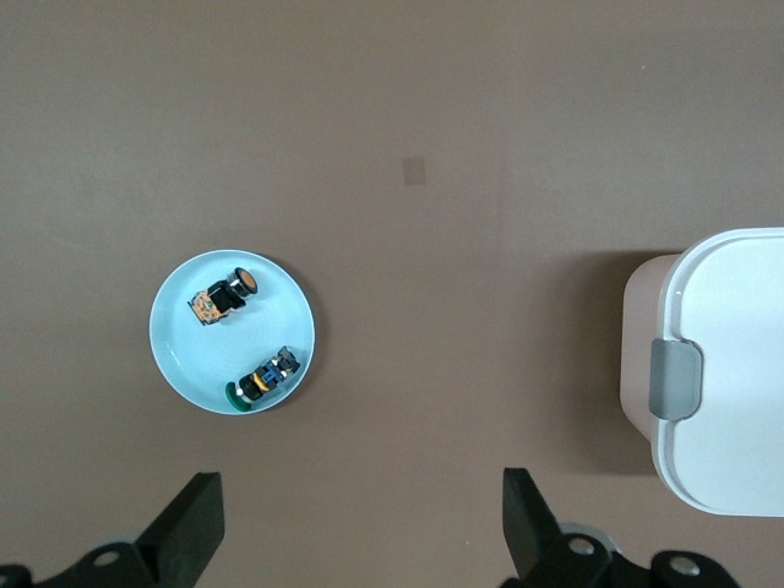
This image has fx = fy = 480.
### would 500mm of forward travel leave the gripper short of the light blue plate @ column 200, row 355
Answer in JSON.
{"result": false}

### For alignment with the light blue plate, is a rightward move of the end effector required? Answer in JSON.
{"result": false}

